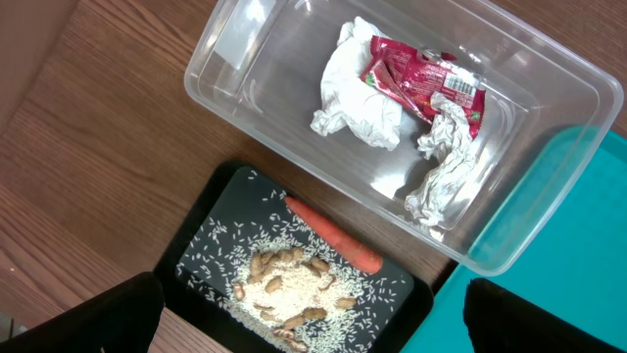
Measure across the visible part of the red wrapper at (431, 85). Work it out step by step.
Real size: about 12.3 cm
Opposite edges: (368, 65), (484, 103)
Apparent size = sqrt((484 - 368)^2 + (103 - 65)^2) = 122 px
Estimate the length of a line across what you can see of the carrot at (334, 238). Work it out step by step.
Real size: about 11.5 cm
Opposite edges: (292, 210), (380, 269)
Apparent size = sqrt((380 - 292)^2 + (269 - 210)^2) = 106 px
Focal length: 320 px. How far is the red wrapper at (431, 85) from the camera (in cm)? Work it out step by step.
Distance = focal length * real size / apparent size = 320 * 12.3 / 122 = 32.3 cm
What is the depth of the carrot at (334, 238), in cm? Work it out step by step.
Distance = focal length * real size / apparent size = 320 * 11.5 / 106 = 34.7 cm
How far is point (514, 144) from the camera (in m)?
0.352
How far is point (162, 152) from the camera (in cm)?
37.9
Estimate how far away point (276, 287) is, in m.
0.372
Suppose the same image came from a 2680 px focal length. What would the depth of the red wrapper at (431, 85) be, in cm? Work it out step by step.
Distance = focal length * real size / apparent size = 2680 * 12.3 / 122 = 270.2 cm
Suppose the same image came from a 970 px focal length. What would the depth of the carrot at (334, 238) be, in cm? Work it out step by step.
Distance = focal length * real size / apparent size = 970 * 11.5 / 106 = 105.2 cm
